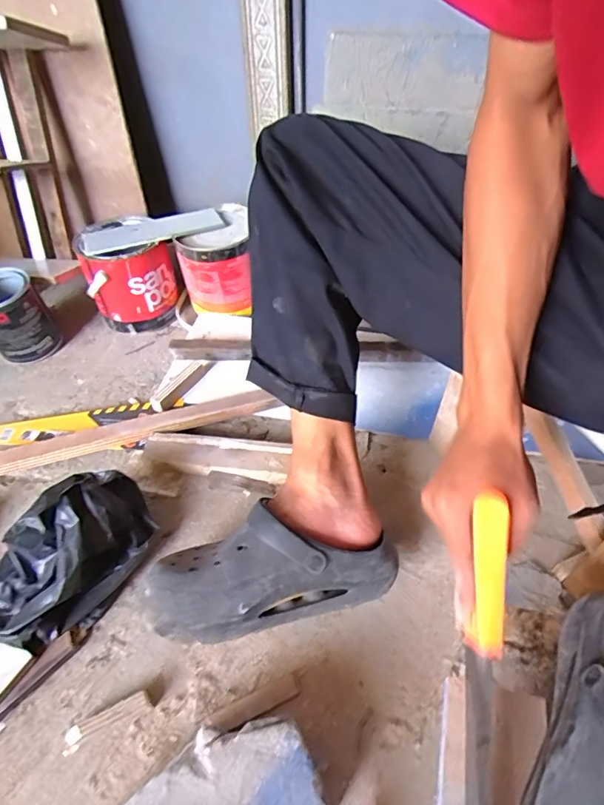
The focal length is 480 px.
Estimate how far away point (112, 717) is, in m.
0.458
